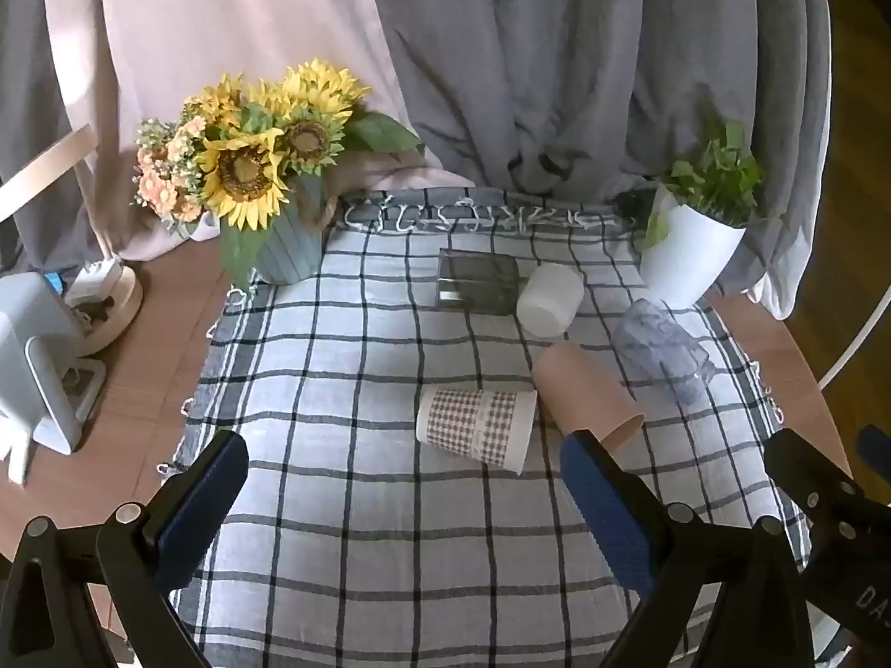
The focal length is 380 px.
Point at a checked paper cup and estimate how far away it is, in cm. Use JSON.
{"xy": [485, 425], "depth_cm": 28.6}
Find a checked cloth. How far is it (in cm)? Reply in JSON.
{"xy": [375, 568], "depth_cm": 26.0}
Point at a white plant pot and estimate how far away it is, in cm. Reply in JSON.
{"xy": [688, 249], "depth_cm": 37.6}
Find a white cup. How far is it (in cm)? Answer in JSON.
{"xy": [550, 299], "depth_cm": 38.0}
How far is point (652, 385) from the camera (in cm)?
36.2
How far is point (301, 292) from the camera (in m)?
0.481
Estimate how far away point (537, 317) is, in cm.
39.1
